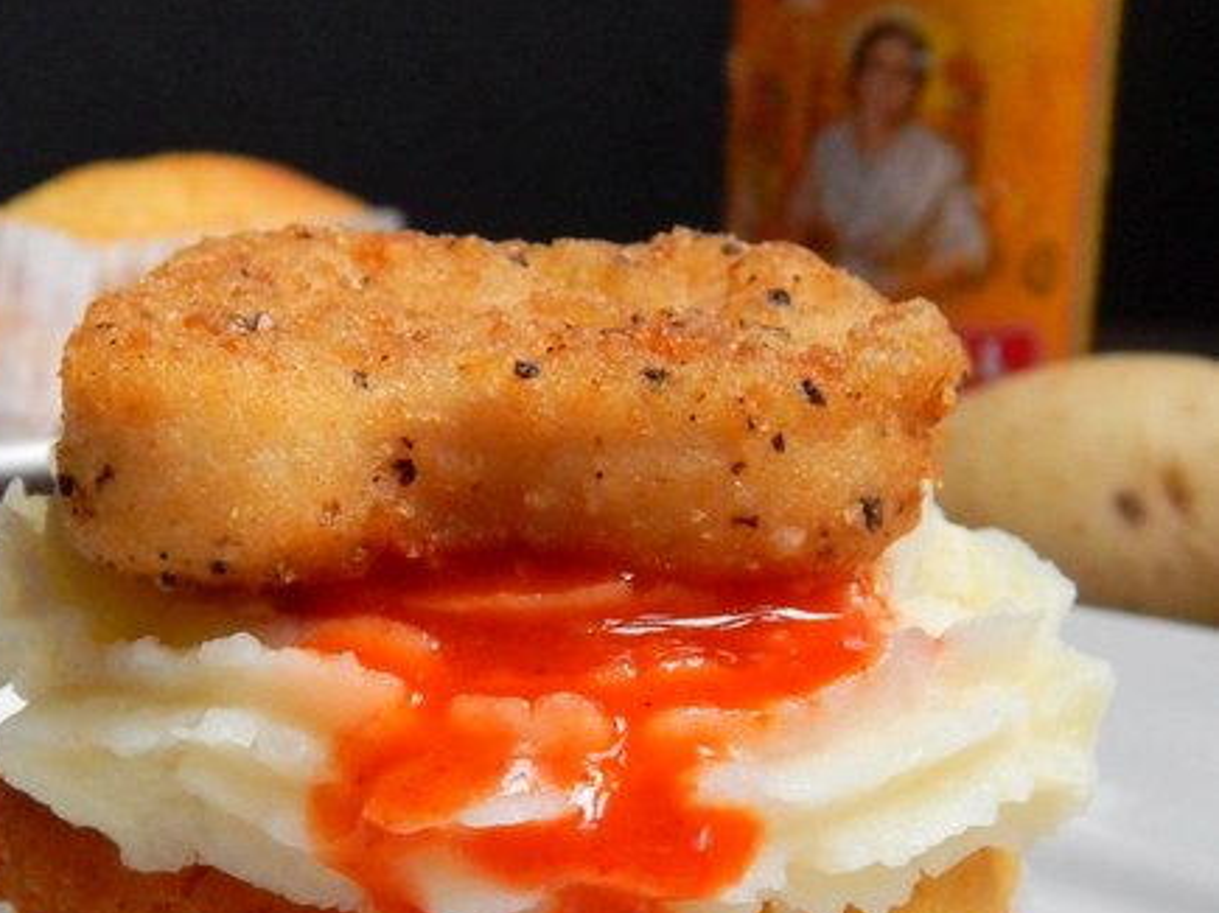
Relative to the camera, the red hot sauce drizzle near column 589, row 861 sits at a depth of 21.3 centimetres.
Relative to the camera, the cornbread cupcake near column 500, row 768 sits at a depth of 21.4 centimetres.
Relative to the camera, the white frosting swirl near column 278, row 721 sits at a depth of 21.7 centimetres.
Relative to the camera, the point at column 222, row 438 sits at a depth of 21.9 centimetres.
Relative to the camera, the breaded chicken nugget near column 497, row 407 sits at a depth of 22.1 centimetres.
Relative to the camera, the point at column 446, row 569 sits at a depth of 22.5 centimetres.
